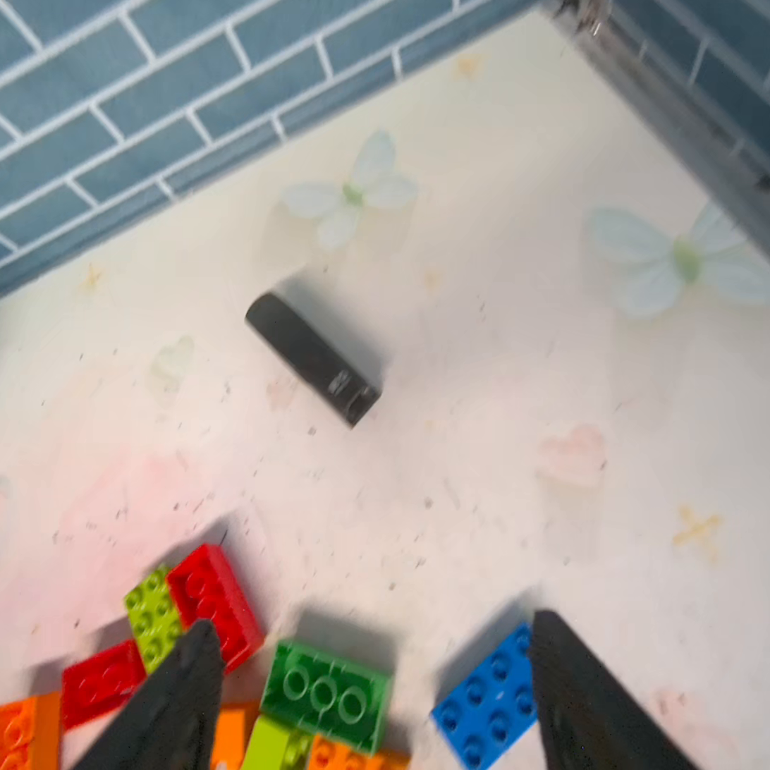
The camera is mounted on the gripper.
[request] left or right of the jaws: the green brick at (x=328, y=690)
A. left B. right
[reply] A.
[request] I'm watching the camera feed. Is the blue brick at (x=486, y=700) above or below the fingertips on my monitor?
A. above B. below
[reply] B.
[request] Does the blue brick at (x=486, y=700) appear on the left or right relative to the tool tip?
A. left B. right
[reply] B.
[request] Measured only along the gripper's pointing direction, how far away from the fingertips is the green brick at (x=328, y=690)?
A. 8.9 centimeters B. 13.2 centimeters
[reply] A.
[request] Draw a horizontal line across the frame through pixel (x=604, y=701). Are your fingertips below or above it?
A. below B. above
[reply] B.
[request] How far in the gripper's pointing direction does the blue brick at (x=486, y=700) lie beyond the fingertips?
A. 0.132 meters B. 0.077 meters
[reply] B.
